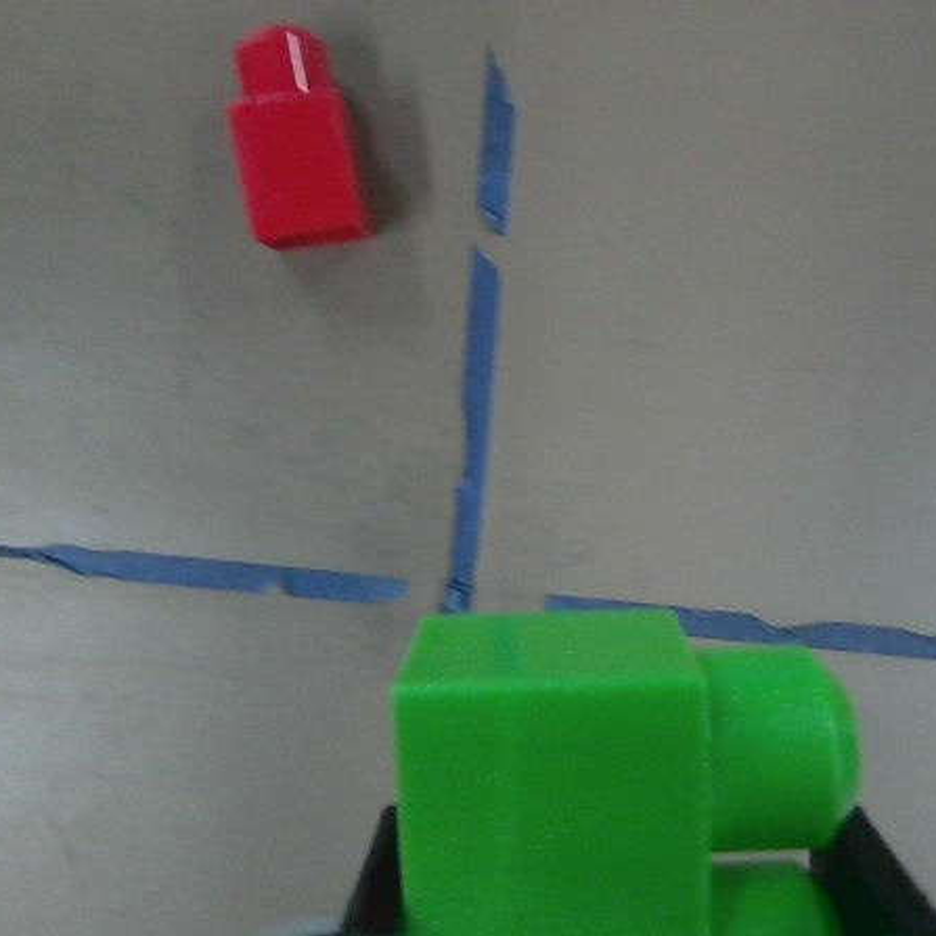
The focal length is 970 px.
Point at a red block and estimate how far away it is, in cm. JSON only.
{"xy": [290, 124], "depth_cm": 26.8}
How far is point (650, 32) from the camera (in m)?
0.30
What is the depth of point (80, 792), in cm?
33.2
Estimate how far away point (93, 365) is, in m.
0.31
